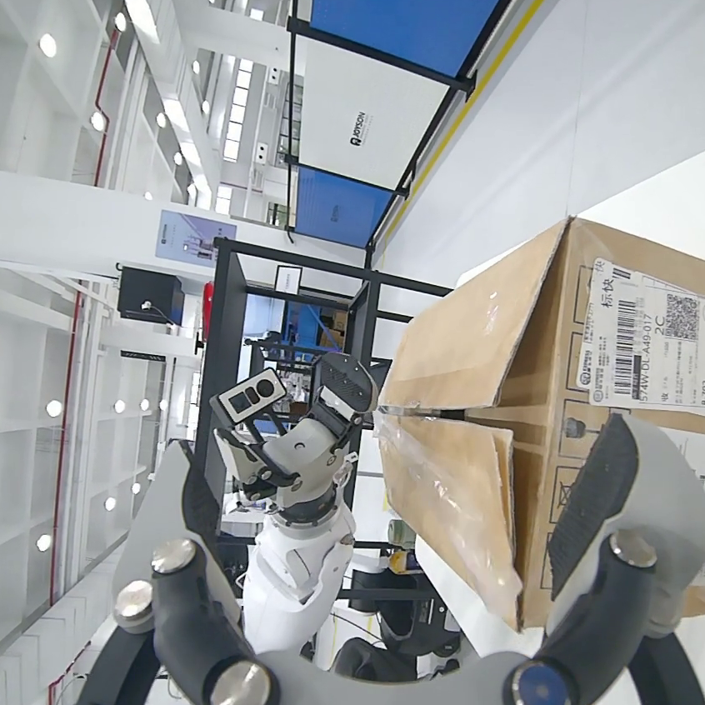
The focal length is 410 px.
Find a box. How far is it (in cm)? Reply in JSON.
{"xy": [672, 365], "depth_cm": 24.9}
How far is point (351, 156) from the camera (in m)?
3.305
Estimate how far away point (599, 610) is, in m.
0.066
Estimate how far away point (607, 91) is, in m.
1.309
